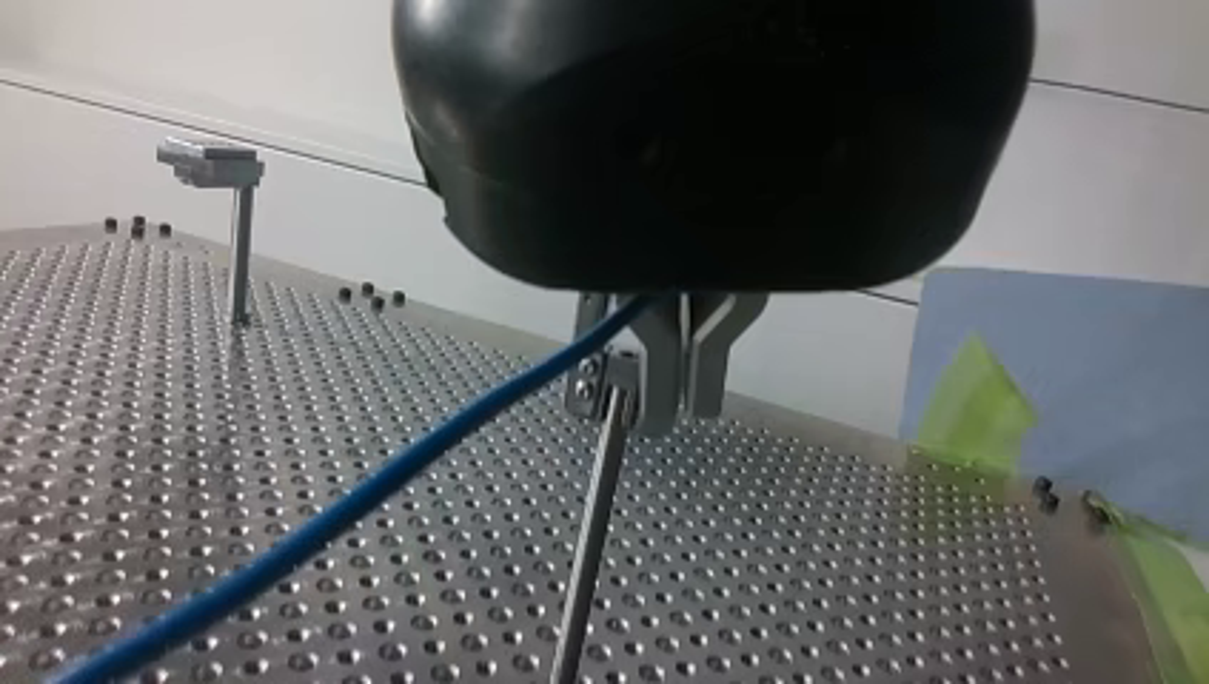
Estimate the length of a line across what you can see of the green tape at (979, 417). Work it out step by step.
True size ≈ 6.7 cm
Edge pixels: (937, 389), (1029, 427)
Size in the image = √((1029 - 937)² + (427 - 389)²) = 100 px
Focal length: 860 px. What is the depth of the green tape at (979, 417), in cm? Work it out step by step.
Distance = focal length · true size / size in the image = 860 · 6.7 / 100 = 57.6 cm
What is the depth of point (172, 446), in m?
0.396
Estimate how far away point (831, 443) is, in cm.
57.9
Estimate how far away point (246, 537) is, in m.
0.339
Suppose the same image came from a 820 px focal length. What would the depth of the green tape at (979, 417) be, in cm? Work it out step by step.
Distance = focal length · true size / size in the image = 820 · 6.7 / 100 = 54.9 cm
